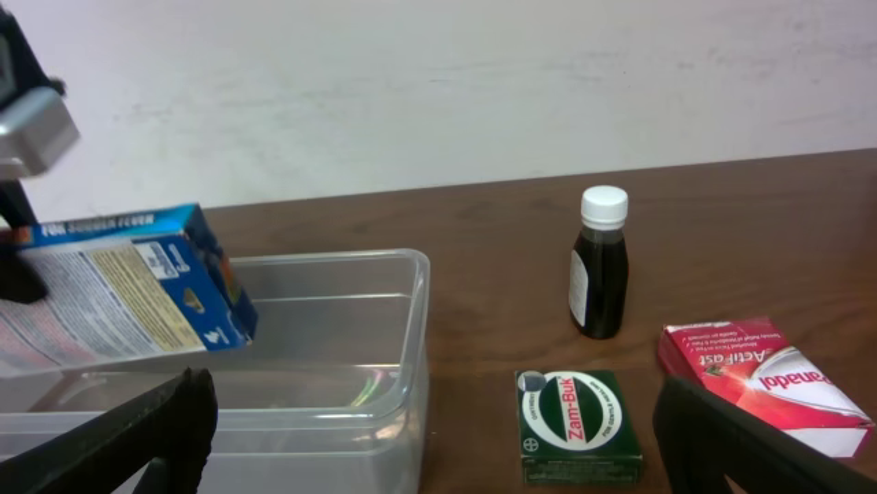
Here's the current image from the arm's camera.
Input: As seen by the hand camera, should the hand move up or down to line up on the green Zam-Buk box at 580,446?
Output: Down.
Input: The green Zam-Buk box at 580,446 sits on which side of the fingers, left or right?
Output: Right.
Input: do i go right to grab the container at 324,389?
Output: No.
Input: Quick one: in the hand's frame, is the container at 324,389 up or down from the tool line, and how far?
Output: Down 16.0 cm.
